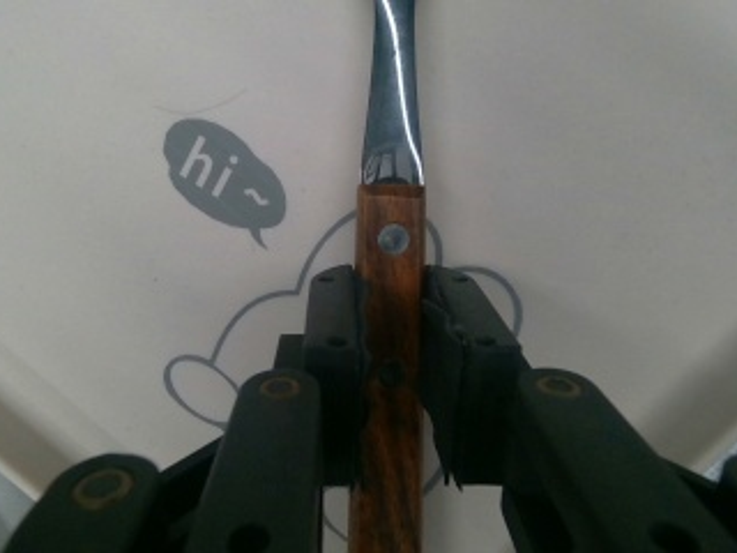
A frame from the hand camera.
Depth of the point at (722, 169) from the viewer in millimeters? Format: JSON

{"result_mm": 106}

closest to cam between the brown wooden handle at (388, 335) and the point at (40, 137)? Format: JSON

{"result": "brown wooden handle at (388, 335)"}

I want to know how far the point at (215, 266) is from the camera. In millimeters, please. Format: JSON

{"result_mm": 116}

The point at (180, 381) is how far from the camera in millimeters? Format: JSON

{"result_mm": 121}

